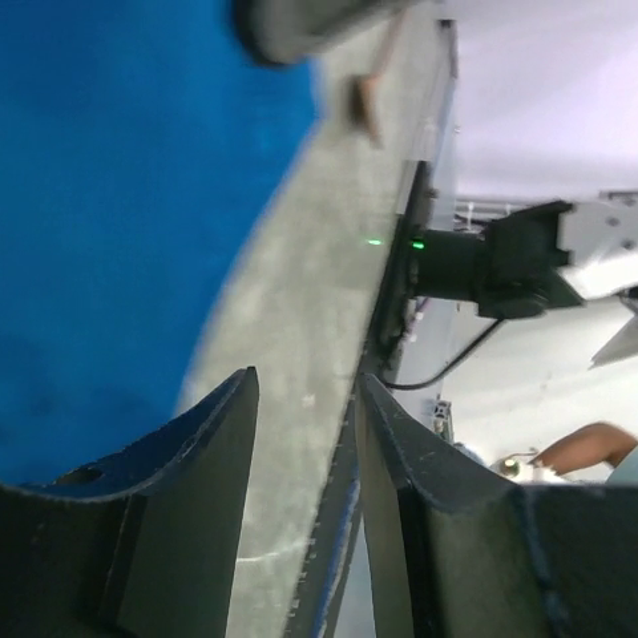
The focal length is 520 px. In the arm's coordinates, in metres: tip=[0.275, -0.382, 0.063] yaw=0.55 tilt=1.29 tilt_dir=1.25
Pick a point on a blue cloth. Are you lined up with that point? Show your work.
Blue cloth: at (97, 146)
Spot straight below the gripper: (162, 364)
Error right in the picture ≈ -0.024 m
Error up in the picture ≈ 0.064 m
Picture right, in the arm's axes = (cos(yaw), sin(yaw)) = (cos(0.55), sin(0.55)) = (0.853, 0.523)
Picture up, in the arm's axes = (-sin(yaw), cos(yaw)) = (-0.523, 0.853)
Move = error right * picture right + error up * picture up = -0.024 * (0.853, 0.523) + 0.064 * (-0.523, 0.853) = (-0.054, 0.042) m
Goal = tip + move = (0.275, -0.382) + (-0.054, 0.042) = (0.221, -0.340) m
Distance to move = sqrt((-0.054)^2 + 0.042^2) = 0.068 m
Lined up (within 0.02 m)? 0.068 >= 0.02, so no
